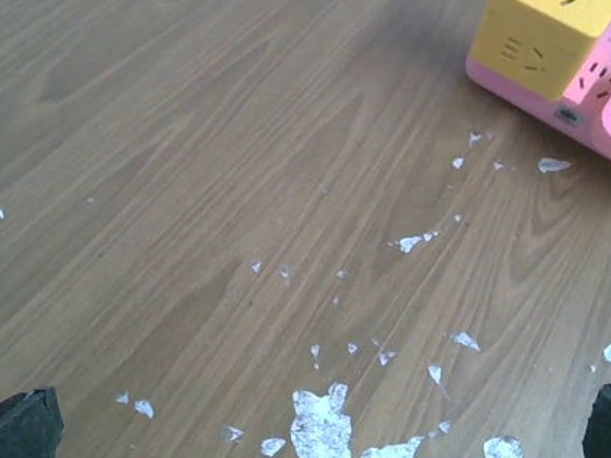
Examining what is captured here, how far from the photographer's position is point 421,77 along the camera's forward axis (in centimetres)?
36.4

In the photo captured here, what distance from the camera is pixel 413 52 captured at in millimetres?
375

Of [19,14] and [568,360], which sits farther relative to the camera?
[19,14]

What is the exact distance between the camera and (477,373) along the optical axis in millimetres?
273

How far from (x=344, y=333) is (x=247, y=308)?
49 millimetres

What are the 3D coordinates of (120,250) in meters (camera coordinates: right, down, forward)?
(-0.092, 0.011, 0.279)

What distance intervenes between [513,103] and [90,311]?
27.4 cm

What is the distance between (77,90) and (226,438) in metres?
0.21

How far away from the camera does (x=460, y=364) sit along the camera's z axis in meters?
0.27

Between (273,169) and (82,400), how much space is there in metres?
0.15

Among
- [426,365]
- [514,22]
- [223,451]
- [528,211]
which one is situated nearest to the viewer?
[223,451]

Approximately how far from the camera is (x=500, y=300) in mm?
294

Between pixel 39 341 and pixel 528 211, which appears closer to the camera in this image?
pixel 39 341

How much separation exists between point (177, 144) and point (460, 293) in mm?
174

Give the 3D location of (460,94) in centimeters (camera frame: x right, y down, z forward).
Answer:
(10.1, -8.7, 36.2)

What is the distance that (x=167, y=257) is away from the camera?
28.1 cm

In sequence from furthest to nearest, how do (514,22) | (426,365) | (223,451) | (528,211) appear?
1. (528,211)
2. (514,22)
3. (426,365)
4. (223,451)

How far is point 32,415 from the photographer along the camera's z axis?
88 mm

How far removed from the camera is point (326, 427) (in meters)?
0.25

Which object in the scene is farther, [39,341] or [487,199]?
[487,199]

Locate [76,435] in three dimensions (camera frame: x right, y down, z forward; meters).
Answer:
(-0.096, 0.087, 0.237)

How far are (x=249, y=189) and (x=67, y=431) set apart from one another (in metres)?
0.14

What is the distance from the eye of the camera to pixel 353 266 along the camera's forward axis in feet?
0.96
